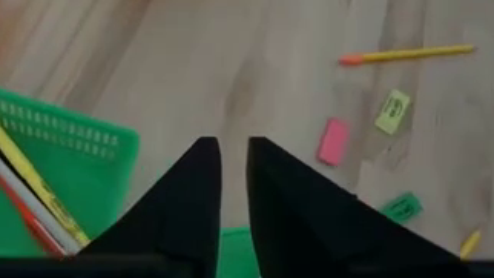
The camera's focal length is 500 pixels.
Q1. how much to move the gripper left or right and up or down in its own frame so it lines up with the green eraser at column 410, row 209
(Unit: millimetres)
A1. right by 191 / down by 217

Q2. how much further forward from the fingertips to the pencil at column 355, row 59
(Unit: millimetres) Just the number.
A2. 406

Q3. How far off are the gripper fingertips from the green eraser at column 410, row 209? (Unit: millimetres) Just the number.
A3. 414

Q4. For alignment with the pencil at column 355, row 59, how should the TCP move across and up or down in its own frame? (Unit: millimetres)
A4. right by 159 / down by 105

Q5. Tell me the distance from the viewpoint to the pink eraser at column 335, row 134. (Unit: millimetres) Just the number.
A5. 485

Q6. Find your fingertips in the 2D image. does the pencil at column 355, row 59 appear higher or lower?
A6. higher

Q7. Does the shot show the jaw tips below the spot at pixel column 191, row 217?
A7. no

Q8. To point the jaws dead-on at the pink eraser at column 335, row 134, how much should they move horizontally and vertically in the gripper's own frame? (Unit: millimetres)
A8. right by 127 / down by 162

